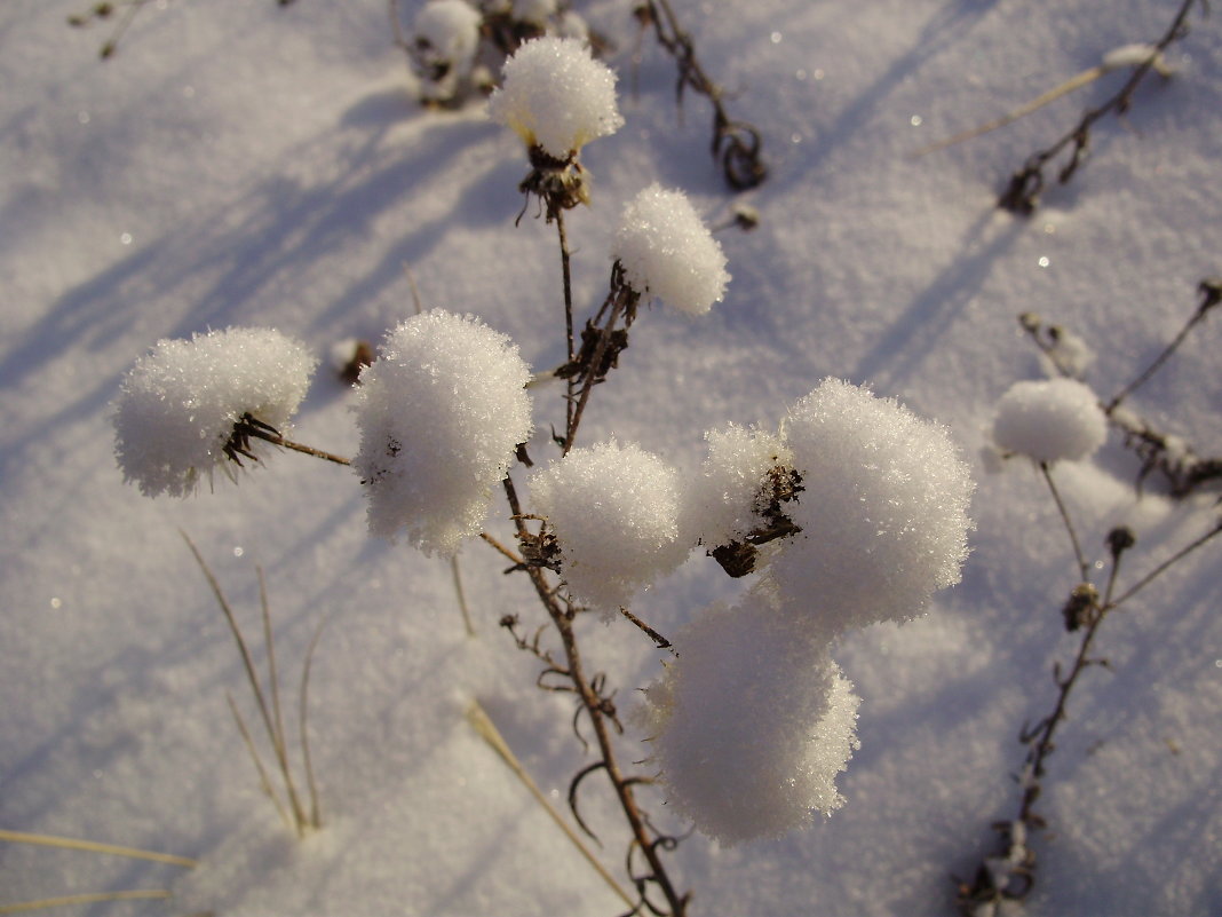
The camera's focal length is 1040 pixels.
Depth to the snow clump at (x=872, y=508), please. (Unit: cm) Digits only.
12.2

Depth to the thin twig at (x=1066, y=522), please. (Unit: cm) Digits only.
21.2

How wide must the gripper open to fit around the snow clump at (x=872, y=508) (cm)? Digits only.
2.8

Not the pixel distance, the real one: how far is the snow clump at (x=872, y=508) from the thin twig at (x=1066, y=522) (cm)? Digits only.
11.0

